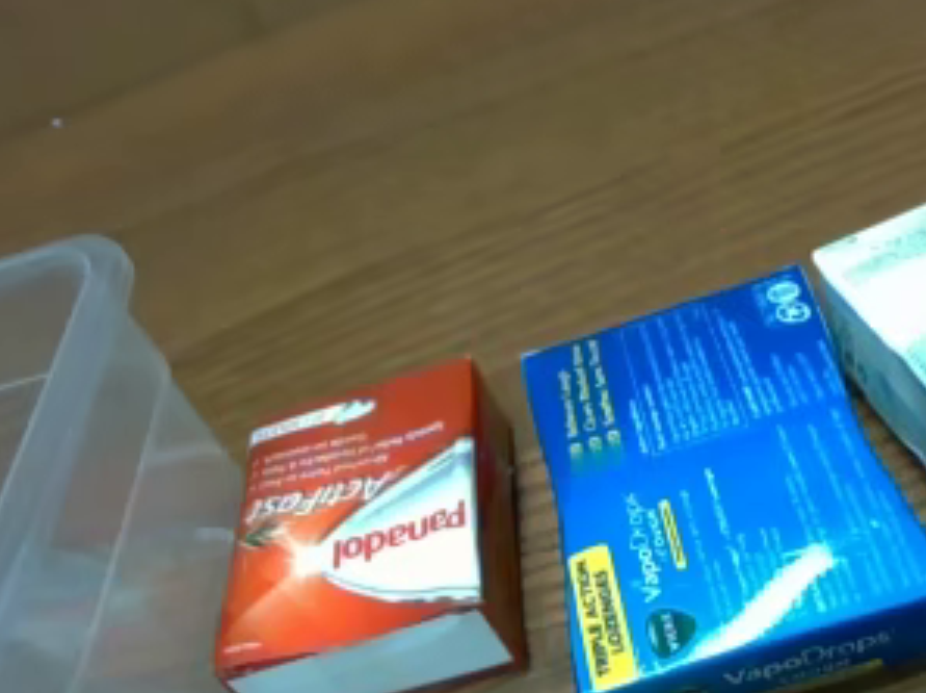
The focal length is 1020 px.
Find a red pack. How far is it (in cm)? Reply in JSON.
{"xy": [375, 588], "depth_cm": 24.6}
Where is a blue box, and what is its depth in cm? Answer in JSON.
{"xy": [756, 569], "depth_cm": 21.8}
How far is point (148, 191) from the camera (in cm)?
47.6
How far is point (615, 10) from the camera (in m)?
0.46
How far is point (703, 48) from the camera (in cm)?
41.9
